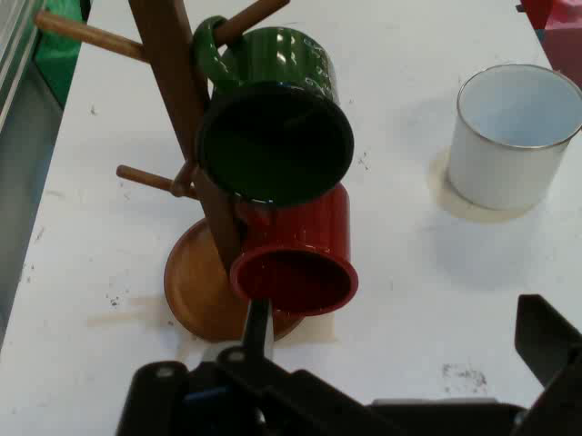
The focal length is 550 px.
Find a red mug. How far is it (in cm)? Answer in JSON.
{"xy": [294, 263], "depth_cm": 48.3}
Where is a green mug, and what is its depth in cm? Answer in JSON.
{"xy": [275, 136], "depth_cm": 37.2}
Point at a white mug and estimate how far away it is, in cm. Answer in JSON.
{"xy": [518, 111], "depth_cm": 54.2}
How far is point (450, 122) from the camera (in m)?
0.62
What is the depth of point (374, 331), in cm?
48.6
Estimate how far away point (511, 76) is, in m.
0.52
